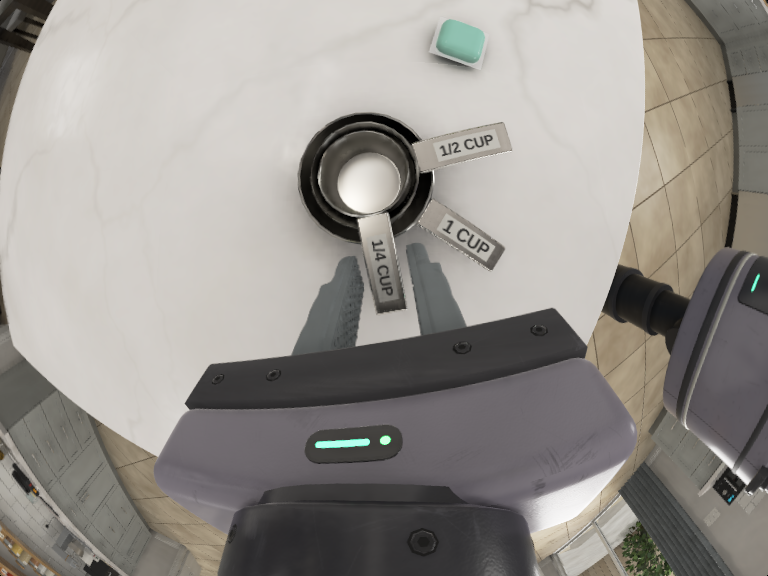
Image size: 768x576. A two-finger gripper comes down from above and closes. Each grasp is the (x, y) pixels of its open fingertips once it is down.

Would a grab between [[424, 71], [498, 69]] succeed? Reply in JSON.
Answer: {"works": false, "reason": "slips"}

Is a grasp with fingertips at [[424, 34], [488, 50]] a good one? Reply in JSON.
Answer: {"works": true}

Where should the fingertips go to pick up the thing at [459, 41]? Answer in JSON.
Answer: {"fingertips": [[420, 37], [490, 59]]}

